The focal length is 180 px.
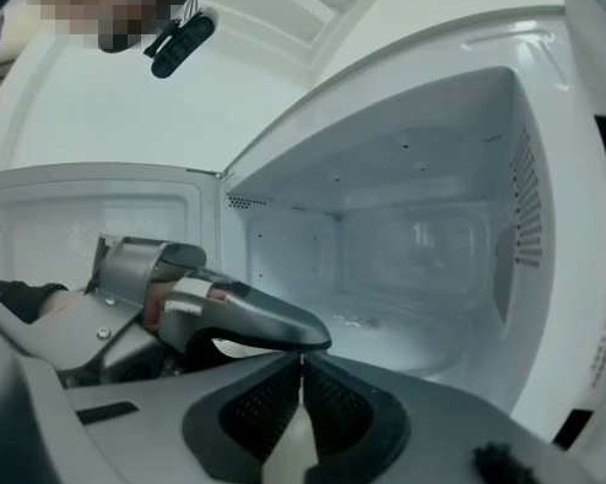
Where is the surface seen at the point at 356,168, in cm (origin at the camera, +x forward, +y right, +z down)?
(21.1, 6.3, -8.8)

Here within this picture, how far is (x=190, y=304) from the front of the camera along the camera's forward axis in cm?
8.9

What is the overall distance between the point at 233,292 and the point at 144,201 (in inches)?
7.25

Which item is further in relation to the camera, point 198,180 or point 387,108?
point 198,180

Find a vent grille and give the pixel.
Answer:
(528, 211)

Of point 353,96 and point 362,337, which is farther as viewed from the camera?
point 362,337

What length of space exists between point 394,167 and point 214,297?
222 mm

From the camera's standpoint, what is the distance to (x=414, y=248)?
296mm

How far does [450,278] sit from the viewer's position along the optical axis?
24.9cm

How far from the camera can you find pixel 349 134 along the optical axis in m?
0.11

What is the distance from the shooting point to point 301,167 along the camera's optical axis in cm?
15.6

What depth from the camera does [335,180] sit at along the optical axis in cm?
24.9

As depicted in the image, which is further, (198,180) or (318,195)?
(318,195)

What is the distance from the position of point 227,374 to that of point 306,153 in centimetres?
14.7

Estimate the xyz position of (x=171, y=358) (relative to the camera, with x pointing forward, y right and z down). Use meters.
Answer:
(0.090, -0.086, 0.073)

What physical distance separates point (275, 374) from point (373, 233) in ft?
1.07

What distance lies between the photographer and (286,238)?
1.051ft

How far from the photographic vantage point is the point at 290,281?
1.079 feet
